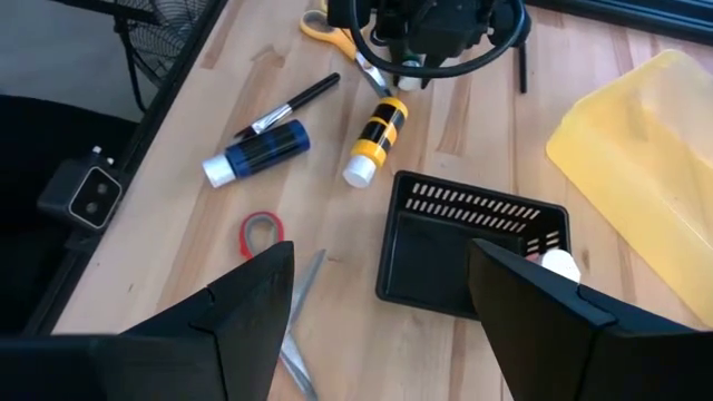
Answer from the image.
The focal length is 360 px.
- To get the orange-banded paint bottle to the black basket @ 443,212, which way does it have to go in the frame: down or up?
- down
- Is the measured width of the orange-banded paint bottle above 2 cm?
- yep
